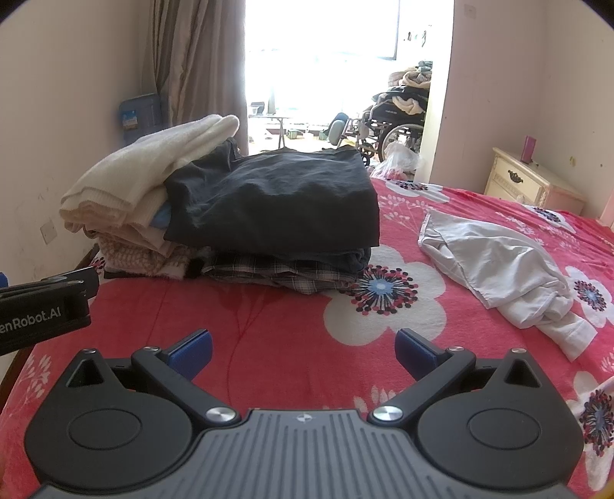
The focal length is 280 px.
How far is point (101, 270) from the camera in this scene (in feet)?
1.52

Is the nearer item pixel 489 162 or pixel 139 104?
pixel 139 104

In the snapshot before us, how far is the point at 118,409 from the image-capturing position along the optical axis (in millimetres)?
49

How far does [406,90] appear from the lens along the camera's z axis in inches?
67.17

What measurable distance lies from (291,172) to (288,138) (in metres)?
2.75

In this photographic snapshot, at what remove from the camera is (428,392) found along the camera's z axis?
0.208 ft

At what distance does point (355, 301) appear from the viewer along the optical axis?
439 mm

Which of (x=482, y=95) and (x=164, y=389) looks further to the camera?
(x=482, y=95)

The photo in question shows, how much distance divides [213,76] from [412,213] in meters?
1.35

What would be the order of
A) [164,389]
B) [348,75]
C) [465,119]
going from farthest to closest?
[348,75], [465,119], [164,389]

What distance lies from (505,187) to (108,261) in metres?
1.79

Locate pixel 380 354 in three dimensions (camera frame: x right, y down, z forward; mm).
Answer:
(99, 121, 359)

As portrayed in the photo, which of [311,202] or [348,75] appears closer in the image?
[311,202]

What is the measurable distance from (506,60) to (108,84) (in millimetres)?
2332

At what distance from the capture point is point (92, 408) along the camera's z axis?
4.7cm

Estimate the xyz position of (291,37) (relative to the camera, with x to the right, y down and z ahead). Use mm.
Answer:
(-157, -2437, 2374)

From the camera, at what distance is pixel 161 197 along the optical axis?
14.94 inches

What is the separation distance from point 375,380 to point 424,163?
1.78 meters

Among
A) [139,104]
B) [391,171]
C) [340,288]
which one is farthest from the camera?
[391,171]

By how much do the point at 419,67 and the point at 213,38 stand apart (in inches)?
55.34

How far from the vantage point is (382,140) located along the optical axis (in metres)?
2.02

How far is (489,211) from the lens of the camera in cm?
74.2

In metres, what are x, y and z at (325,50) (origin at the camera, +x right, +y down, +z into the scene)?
(0.208, -2.316, 2.479)
